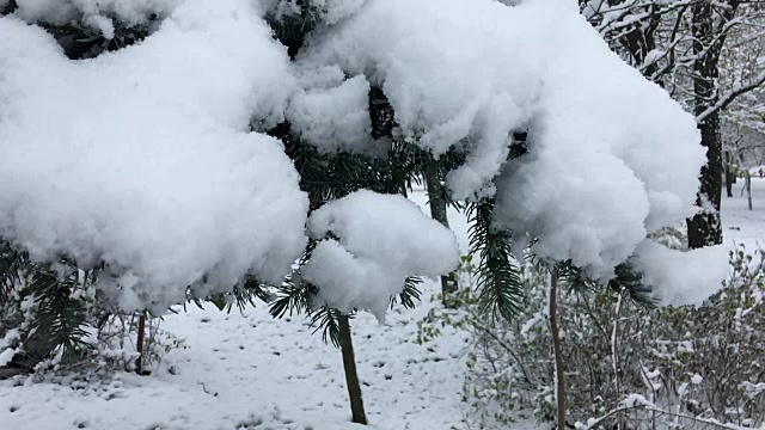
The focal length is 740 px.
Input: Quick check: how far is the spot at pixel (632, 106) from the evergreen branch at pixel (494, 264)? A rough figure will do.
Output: approx. 282 mm
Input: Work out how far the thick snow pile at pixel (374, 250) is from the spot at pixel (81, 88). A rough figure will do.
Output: approx. 357 mm
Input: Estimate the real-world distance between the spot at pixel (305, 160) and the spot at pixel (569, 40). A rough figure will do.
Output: approx. 367 mm
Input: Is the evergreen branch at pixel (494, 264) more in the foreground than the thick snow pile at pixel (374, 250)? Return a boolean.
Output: false
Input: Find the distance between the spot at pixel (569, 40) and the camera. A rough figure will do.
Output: approx. 935 mm
